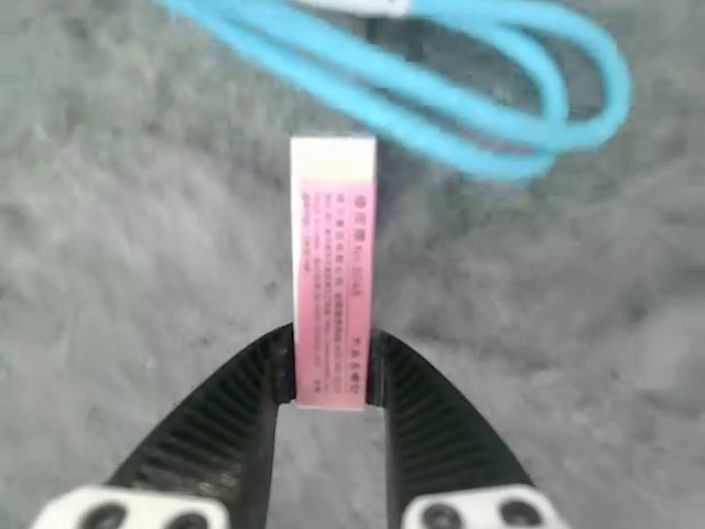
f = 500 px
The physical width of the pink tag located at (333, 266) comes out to 1.8 centimetres.
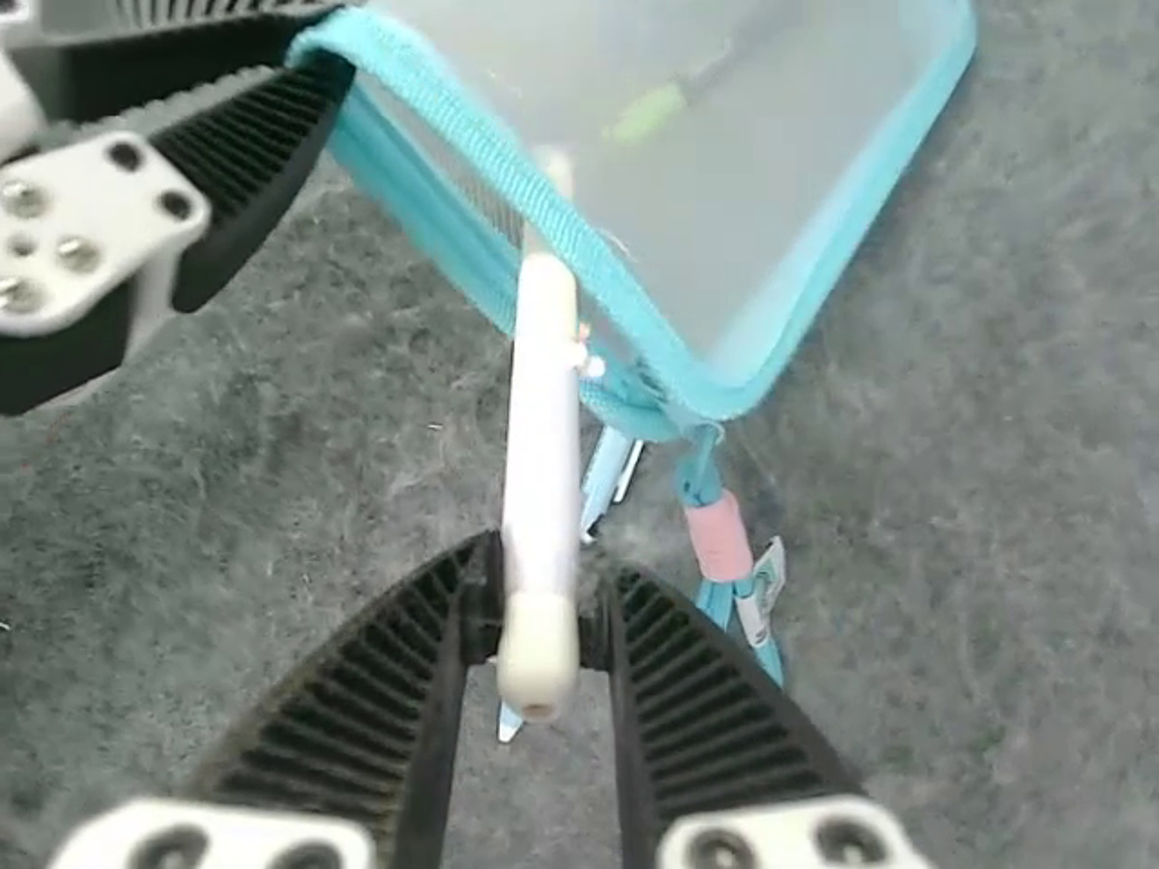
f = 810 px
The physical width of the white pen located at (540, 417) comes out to 1.3 centimetres.
